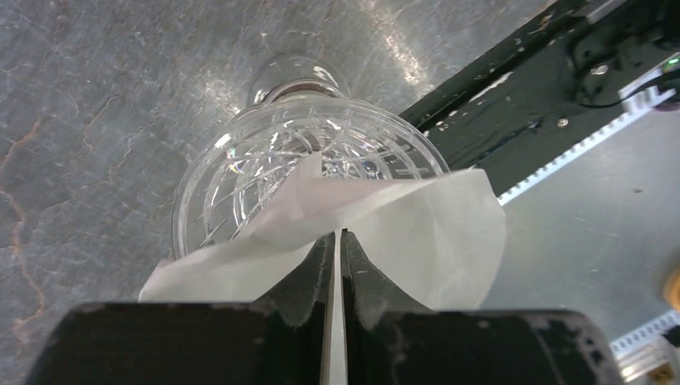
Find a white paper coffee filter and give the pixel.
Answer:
(416,235)

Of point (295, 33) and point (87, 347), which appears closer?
point (87, 347)

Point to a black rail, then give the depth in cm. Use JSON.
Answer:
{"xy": [516, 85], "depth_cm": 33.2}

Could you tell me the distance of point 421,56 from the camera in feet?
1.02

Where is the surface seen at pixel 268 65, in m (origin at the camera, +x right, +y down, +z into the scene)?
(-0.059, -0.106, 0.298)

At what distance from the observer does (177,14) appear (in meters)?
0.27

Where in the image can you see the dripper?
(258, 168)

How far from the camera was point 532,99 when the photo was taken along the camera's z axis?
340mm

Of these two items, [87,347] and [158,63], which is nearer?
[87,347]

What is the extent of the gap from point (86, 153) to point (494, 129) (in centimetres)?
37.4

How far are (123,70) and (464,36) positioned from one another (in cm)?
28.4

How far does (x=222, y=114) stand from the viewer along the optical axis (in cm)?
31.1

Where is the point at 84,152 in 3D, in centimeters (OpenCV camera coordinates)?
(-22.2, -3.5, 30.9)

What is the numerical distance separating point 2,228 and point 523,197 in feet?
1.70

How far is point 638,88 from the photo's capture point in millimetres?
348

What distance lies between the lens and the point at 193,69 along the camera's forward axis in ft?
0.96

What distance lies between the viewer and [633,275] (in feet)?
1.54

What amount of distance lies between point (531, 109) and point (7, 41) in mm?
441

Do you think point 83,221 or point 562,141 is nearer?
point 83,221

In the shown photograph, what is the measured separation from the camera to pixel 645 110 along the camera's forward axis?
0.36m
